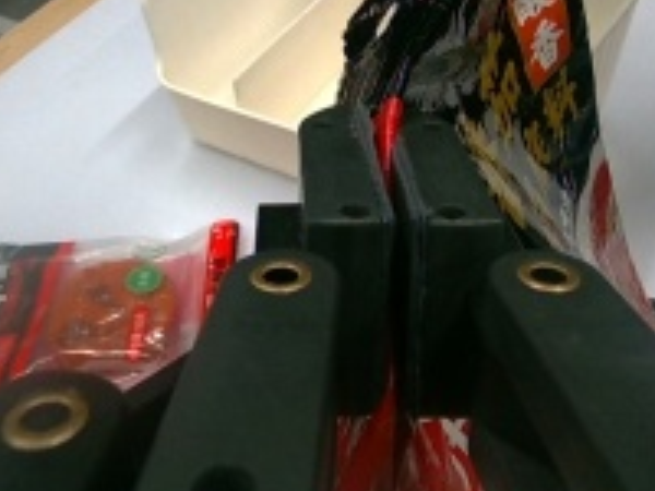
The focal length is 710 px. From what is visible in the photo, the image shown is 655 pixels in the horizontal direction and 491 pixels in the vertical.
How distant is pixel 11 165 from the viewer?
0.44m

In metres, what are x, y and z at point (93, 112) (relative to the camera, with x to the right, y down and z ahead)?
(-0.155, -0.088, 0.462)

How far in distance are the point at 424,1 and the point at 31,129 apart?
0.41 m

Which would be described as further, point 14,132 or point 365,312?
point 14,132

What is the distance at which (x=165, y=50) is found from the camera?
1.289 feet

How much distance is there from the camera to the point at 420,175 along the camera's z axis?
0.306 ft

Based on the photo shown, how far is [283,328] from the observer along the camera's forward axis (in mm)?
68

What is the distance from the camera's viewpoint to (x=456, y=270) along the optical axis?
8.3 cm

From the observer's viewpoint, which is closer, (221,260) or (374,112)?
(374,112)

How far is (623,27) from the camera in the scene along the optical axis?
33.4 centimetres

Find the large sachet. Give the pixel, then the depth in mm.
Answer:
(522, 54), 152 mm

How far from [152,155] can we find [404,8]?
0.33m

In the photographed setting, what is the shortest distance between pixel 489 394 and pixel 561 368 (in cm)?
1.9

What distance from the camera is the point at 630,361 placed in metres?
0.07

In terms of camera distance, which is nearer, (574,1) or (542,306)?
(542,306)

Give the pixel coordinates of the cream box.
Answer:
(260,27)

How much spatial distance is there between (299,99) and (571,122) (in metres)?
0.26

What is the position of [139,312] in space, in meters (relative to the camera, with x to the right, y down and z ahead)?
(-0.085, 0.030, 0.322)

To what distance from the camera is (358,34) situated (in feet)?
0.39

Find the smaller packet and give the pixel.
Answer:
(60,315)
